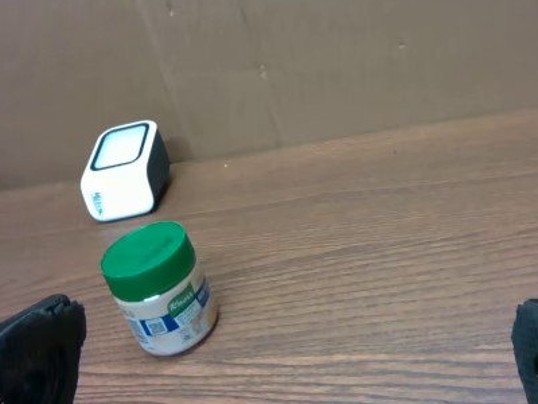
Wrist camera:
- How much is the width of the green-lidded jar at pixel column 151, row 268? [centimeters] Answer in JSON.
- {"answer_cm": 6.3}
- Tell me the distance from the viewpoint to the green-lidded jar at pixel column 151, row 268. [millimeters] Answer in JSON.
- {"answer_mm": 302}
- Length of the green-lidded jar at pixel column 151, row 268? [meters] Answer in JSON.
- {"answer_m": 0.099}
